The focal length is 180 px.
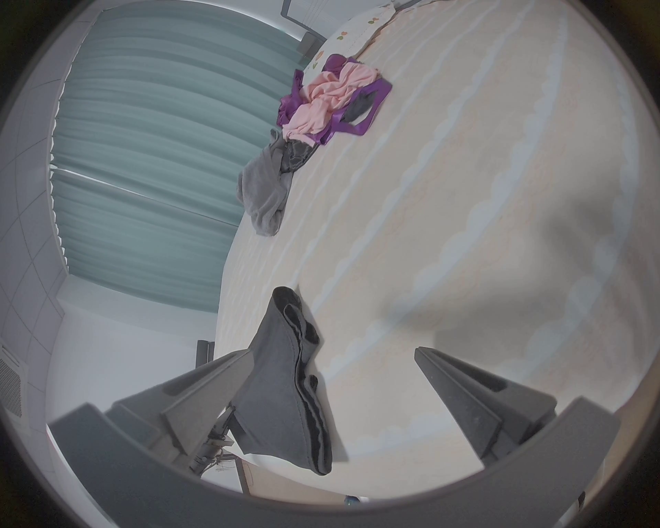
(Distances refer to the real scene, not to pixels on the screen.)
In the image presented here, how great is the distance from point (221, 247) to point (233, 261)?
3.342ft

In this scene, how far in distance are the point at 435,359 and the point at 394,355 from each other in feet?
0.168

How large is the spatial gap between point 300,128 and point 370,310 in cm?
40.5

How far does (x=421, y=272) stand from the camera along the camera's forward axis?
119 mm

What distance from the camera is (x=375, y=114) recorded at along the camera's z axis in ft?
0.687

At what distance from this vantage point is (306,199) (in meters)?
0.316

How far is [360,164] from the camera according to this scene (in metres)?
0.211

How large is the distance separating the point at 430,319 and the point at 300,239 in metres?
0.231

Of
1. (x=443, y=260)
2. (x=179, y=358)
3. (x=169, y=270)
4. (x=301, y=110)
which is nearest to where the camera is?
(x=443, y=260)

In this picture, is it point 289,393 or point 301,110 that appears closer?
point 289,393

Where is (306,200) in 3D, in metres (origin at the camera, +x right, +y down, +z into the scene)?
(-0.044, -0.119, 0.318)

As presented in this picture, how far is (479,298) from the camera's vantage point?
0.274 ft

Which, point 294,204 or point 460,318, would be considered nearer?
point 460,318

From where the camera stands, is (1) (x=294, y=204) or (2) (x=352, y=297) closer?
(2) (x=352, y=297)

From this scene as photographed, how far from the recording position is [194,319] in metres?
2.161

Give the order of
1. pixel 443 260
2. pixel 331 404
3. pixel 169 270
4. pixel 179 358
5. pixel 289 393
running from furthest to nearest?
1. pixel 179 358
2. pixel 169 270
3. pixel 289 393
4. pixel 331 404
5. pixel 443 260

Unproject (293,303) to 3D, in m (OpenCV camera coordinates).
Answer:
(-0.048, 0.052, 0.235)

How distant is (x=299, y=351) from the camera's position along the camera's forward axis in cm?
19.7

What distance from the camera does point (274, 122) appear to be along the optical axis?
3.788 feet

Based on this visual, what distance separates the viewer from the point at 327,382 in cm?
16.1

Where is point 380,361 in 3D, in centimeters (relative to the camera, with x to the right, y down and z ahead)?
(3.9, 7.4, 12.5)

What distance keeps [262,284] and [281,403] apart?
258 mm

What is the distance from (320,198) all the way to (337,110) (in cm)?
20.4
